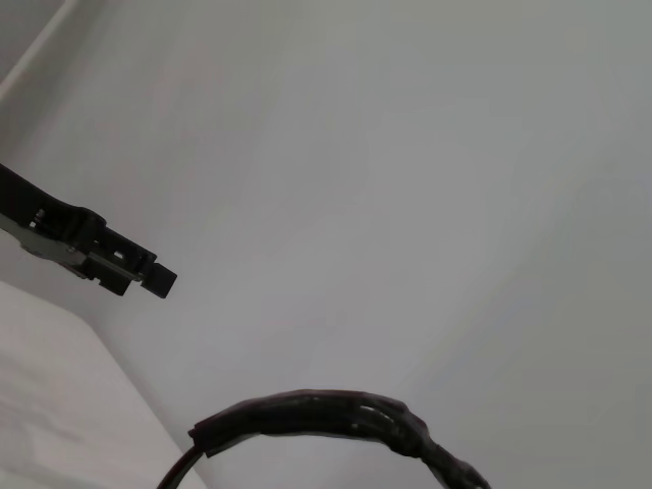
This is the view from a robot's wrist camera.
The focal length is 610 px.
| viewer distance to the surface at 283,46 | 75.8 cm |
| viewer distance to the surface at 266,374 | 58.0 cm |
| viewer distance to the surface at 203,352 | 63.8 cm |
